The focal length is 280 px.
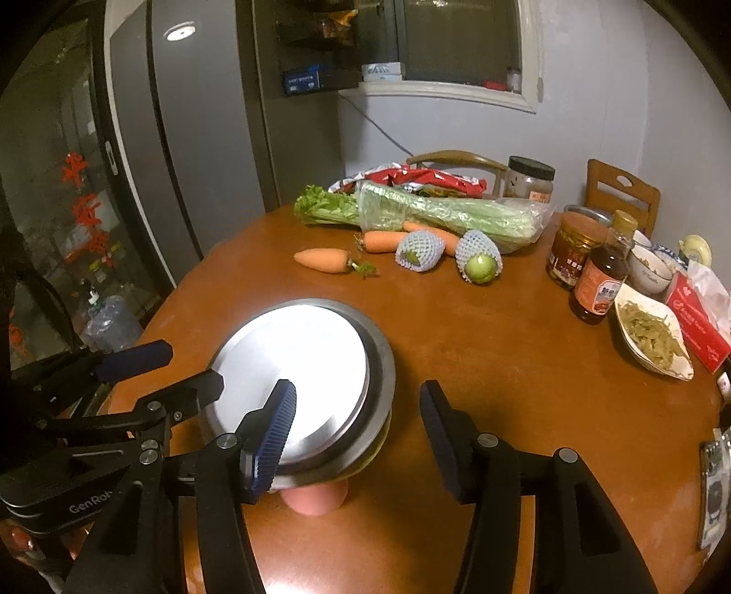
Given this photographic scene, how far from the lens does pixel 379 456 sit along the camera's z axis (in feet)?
0.67

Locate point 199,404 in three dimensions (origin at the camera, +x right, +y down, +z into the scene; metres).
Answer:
(-0.083, 0.047, 0.123)

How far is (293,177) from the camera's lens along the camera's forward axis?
0.96m

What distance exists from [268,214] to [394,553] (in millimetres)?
600

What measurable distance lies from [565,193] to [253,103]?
1.37m

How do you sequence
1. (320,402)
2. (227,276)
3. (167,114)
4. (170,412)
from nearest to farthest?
(170,412) < (320,402) < (227,276) < (167,114)

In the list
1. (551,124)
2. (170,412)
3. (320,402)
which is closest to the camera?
(170,412)

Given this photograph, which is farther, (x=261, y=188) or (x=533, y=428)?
(x=261, y=188)

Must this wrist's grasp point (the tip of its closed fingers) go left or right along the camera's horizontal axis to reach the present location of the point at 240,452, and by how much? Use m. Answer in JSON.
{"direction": "left", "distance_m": 0.037}

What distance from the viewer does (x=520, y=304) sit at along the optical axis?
0.32 meters

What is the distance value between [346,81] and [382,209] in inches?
32.88

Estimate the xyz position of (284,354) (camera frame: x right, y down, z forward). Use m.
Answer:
(-0.048, 0.027, 0.173)

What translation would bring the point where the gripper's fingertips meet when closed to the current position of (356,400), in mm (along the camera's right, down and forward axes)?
(-4, 10, 15)

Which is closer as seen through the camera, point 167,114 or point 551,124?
point 167,114

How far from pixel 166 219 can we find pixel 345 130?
989mm

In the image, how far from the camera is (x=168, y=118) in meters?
0.69

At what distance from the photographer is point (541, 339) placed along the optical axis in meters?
0.28

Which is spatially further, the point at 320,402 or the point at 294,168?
the point at 294,168

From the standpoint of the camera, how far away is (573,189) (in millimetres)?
978

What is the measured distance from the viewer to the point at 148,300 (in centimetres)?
145.3

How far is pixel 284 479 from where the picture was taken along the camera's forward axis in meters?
0.13

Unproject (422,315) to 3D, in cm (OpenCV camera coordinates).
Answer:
(7.0, 0.4, 31.6)

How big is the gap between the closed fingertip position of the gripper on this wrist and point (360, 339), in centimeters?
4.3

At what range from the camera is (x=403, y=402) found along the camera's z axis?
0.24 metres

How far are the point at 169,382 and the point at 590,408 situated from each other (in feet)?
1.50

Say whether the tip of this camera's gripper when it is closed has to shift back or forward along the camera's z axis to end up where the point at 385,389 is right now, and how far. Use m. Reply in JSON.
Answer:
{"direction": "forward", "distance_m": 0.032}

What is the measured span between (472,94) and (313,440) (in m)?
1.37
